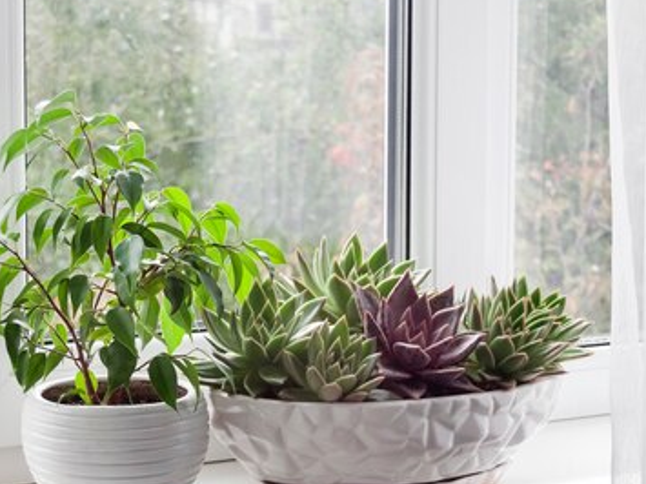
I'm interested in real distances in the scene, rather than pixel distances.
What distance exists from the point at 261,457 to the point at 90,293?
0.73 ft

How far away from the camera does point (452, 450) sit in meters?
1.14

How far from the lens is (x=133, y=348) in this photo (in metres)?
1.02

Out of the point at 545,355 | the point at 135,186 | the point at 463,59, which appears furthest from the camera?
the point at 463,59

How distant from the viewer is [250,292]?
1.15 m

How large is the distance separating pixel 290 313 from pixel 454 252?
1.24 ft

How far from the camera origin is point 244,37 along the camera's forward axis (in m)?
1.36

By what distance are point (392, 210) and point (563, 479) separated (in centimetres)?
37

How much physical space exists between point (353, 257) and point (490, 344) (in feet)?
0.53

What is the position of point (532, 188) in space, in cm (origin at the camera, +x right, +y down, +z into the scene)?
(26, -7, 155)

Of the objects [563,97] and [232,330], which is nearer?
[232,330]

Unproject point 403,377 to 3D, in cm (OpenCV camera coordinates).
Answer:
(7, 12, 114)

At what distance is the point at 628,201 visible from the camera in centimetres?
110

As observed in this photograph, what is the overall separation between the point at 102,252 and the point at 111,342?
79 mm

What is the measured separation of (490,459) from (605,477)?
191mm

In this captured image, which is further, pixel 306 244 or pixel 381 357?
pixel 306 244

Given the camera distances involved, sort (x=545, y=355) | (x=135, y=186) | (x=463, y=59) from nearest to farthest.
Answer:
(x=135, y=186) → (x=545, y=355) → (x=463, y=59)

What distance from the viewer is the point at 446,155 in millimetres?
1466

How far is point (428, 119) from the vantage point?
57.6 inches

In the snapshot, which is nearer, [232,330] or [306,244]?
[232,330]

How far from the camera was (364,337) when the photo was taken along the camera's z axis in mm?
1152

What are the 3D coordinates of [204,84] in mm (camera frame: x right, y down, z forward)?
(-127, -169, 1324)

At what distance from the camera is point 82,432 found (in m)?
1.03
